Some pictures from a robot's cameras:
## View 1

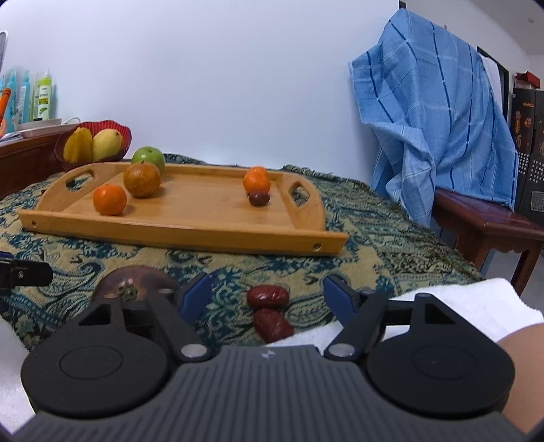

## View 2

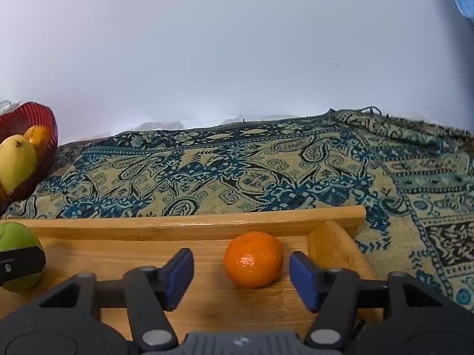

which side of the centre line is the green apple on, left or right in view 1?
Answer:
Left
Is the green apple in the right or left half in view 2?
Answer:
Left
